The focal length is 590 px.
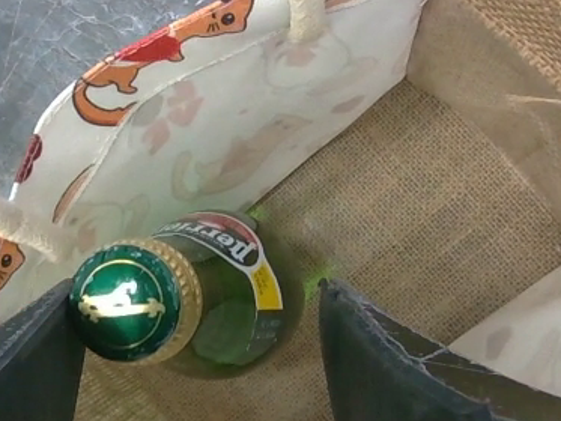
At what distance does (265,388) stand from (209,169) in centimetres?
11.7

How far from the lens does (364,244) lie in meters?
0.299

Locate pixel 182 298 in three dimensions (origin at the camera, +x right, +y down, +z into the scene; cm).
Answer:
(-2.2, 1.9, 12.8)

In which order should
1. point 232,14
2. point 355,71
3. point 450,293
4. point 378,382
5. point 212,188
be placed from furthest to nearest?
point 450,293, point 212,188, point 355,71, point 232,14, point 378,382

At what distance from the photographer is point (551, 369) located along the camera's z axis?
0.205 m

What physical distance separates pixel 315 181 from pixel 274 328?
12.3cm

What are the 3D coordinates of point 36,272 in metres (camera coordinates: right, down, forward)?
(-0.079, 0.020, 0.181)

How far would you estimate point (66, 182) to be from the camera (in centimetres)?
18.3

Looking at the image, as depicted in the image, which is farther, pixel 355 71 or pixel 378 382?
pixel 355 71

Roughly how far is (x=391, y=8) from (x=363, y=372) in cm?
12.7

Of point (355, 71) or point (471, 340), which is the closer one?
point (355, 71)

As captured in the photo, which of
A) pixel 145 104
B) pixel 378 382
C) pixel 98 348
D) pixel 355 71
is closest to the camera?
pixel 378 382

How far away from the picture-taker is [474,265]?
0.963 feet

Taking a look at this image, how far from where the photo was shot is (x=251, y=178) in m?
0.283

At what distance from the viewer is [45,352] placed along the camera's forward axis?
0.343 ft

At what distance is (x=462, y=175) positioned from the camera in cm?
29.9

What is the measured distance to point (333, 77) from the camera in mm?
230

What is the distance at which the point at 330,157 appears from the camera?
0.999ft

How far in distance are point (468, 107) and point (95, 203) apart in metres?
0.167

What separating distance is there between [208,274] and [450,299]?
165mm

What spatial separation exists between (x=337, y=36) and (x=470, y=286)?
14.9 centimetres

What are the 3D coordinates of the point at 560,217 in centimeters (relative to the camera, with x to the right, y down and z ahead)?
(12.4, 0.3, 27.9)

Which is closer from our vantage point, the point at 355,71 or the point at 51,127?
the point at 51,127
